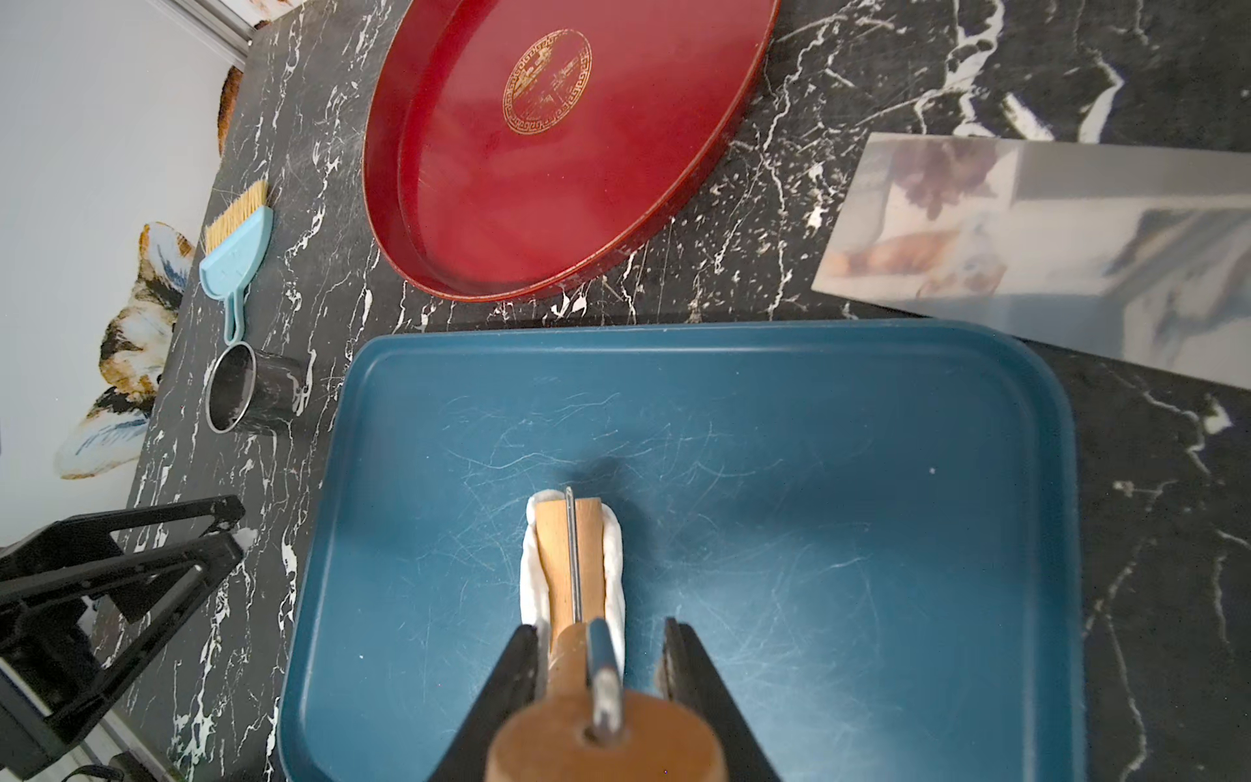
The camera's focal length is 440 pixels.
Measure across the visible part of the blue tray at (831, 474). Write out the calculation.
True span: about 39.3 cm
Edges: (311, 550), (1078, 550)
Apparent span = 1078 - 311 = 767 px
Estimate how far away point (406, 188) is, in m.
0.343
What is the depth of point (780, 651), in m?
0.172
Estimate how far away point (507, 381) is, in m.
0.259
